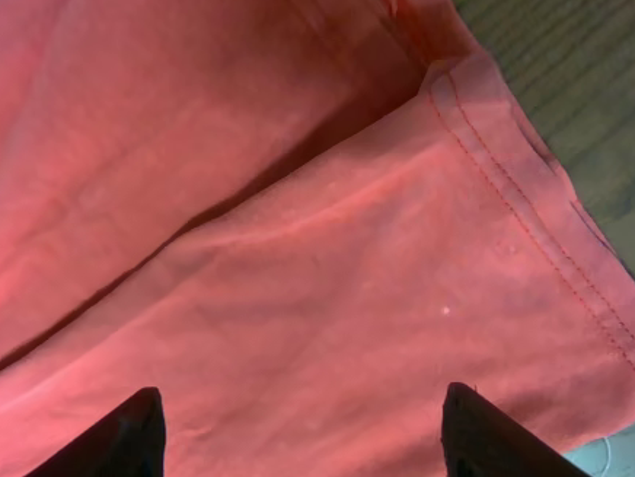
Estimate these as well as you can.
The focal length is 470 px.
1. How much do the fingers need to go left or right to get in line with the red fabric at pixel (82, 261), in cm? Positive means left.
9.3
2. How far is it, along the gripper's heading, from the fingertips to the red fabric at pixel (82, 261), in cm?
10.7
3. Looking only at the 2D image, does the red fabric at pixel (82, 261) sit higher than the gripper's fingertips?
yes
